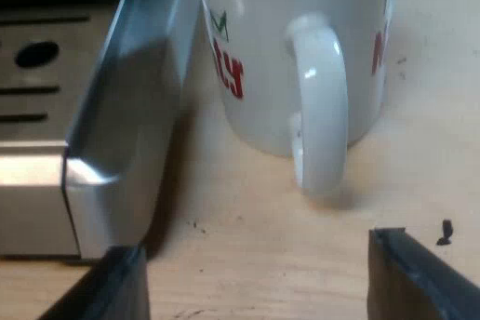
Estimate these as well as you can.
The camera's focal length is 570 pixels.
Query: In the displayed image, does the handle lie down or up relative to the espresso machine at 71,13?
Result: down
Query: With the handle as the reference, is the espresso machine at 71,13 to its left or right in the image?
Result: left
